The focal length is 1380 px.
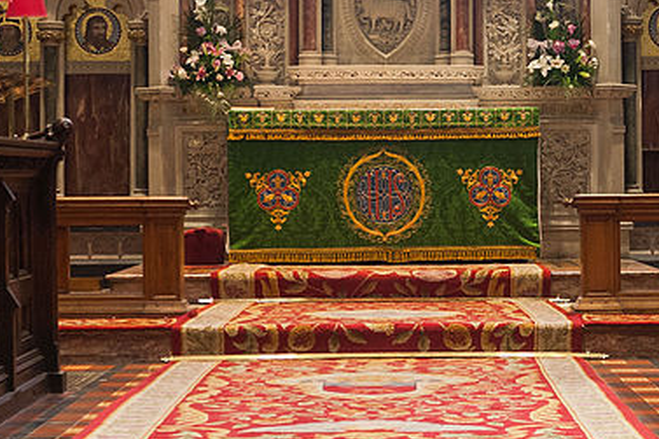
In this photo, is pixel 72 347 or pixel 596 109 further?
pixel 596 109

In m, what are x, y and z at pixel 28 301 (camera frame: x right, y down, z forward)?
(-1.28, 0.35, 5.97)

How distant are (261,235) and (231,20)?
1948 millimetres

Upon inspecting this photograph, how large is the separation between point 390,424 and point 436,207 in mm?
4238

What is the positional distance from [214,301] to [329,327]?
4.42 feet

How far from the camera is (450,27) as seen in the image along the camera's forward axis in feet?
33.8

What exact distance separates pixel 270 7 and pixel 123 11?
127 centimetres

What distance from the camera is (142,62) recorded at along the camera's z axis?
35.3 ft

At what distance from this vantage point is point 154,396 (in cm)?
579

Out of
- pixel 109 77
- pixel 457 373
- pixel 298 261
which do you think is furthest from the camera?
pixel 109 77

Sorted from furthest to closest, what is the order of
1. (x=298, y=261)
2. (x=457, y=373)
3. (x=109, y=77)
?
(x=109, y=77) → (x=298, y=261) → (x=457, y=373)

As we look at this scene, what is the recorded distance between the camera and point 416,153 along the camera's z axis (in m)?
9.24

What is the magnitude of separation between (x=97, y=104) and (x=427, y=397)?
6071 mm

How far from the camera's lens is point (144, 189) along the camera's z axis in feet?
35.1

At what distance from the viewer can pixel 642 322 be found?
698 cm

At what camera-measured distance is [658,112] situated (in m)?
10.7

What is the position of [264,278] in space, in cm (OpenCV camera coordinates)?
(-39, 36, 841)

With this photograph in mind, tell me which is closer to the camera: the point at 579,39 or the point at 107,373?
the point at 107,373

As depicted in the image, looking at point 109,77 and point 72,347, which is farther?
point 109,77

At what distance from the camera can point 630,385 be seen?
598 cm

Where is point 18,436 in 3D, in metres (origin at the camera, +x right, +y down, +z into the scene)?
(-1.10, 0.77, 5.00)

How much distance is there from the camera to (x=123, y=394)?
5.92 metres

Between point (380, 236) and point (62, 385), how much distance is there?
3502 millimetres
